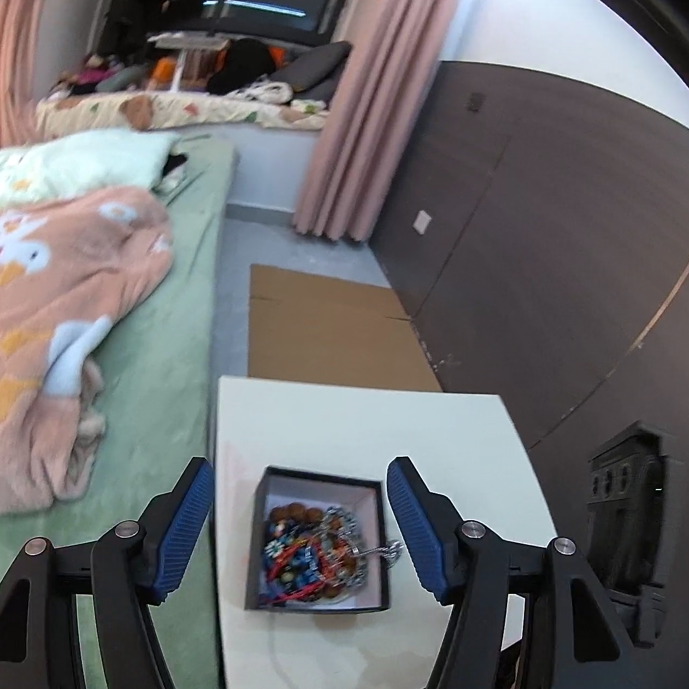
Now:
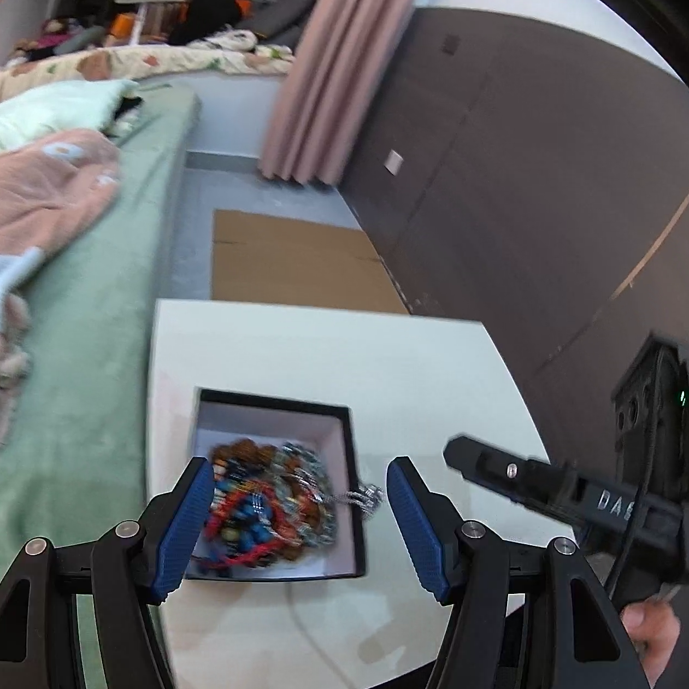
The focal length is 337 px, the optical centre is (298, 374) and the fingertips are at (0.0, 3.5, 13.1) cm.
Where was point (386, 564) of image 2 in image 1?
[405, 601]
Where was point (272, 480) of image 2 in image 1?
[319, 536]
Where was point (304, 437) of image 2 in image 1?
[345, 503]
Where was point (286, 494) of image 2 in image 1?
[329, 546]
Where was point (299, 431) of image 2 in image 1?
[341, 498]
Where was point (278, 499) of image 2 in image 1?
[323, 550]
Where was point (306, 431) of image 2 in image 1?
[346, 498]
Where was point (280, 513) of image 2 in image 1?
[324, 561]
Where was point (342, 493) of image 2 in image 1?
[373, 547]
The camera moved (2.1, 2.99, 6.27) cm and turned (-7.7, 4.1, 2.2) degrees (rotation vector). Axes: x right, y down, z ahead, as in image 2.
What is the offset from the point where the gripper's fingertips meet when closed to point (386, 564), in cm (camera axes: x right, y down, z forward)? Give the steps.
Match in image 1: (405, 601)
Lens distortion: too large to triangulate
Depth ≈ 23.0 cm
Right of the camera ≈ 6.9 cm
Down from the camera ≈ 15.0 cm
Offset = (right, down, depth) - fingertips = (6.9, 15.0, 23.0) - (0.0, 3.5, 13.1) = (6.9, 11.5, 9.9) cm
Is that point where the fingertips would close? no
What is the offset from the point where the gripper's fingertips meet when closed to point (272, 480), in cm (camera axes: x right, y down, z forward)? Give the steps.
Match in image 1: (319, 536)
Lens distortion: too large to triangulate
Depth ≈ 22.0 cm
Right of the camera ≈ -1.8 cm
Down from the camera ≈ 7.1 cm
Offset = (right, down, depth) - fingertips = (-1.8, 7.1, 22.0) - (0.0, 3.5, 13.1) = (-1.8, 3.6, 8.9) cm
Is that point where the fingertips would close? no
